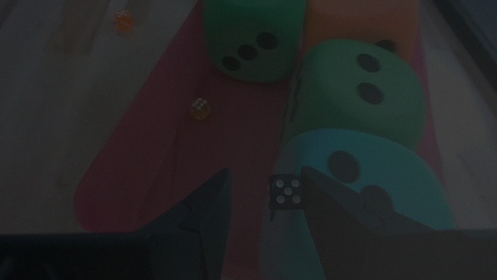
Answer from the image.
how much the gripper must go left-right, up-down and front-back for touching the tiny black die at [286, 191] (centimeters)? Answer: 0.6 cm right; 0.2 cm down; 0.5 cm back.
